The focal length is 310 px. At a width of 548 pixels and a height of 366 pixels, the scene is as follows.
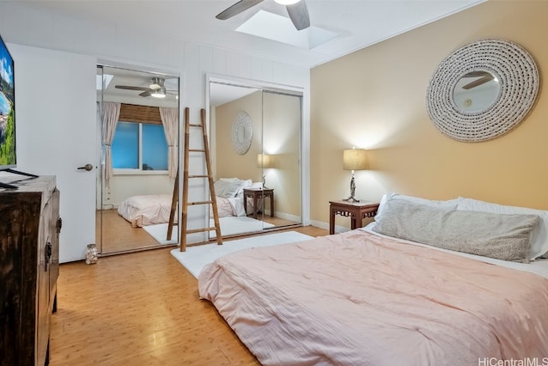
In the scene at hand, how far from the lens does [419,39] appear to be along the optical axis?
3270 mm

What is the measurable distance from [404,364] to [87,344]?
1.67 metres

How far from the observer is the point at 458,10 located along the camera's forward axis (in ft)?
9.52

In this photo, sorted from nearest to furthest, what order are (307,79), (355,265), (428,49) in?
(355,265)
(428,49)
(307,79)

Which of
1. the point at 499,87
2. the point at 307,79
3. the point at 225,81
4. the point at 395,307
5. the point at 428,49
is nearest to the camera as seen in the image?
the point at 395,307

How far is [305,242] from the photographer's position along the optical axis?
8.01ft

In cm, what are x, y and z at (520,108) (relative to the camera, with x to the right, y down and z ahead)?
(203, -61, 252)

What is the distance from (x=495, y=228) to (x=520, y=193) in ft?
2.36

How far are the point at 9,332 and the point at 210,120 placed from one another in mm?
3585

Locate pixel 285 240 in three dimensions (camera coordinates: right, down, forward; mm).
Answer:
(148, 741, 3903)

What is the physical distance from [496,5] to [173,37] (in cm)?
326

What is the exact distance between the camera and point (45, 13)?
2940 mm

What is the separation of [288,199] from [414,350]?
3888 mm

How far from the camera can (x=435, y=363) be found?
98 centimetres

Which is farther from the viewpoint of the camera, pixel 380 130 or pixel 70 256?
pixel 380 130

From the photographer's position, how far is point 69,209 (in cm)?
303

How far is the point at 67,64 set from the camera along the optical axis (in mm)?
2959

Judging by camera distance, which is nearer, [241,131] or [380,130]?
[380,130]

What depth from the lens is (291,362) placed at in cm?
133

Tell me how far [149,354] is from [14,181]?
1084 mm

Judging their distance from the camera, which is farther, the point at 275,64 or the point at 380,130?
the point at 275,64

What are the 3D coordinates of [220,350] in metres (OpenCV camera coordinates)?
(-0.29, 0.92, 1.67)

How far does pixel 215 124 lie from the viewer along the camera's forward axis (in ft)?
14.3
